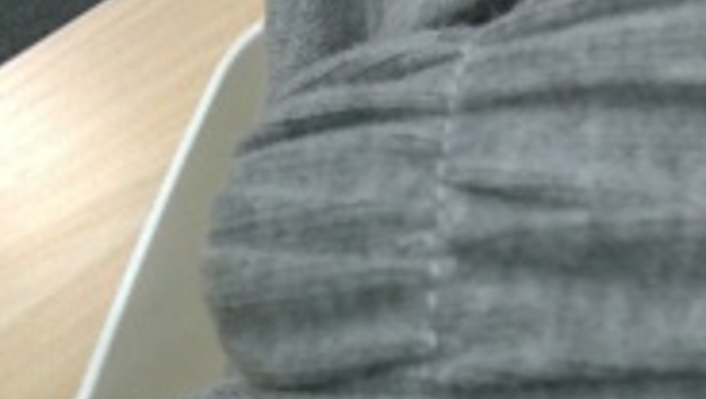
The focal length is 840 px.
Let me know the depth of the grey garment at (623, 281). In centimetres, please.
Roughly 6.0 centimetres from the viewpoint.
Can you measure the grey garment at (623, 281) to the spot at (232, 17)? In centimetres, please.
I'd say 35.0 centimetres.
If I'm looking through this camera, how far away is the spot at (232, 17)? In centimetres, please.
Its depth is about 39.1 centimetres.
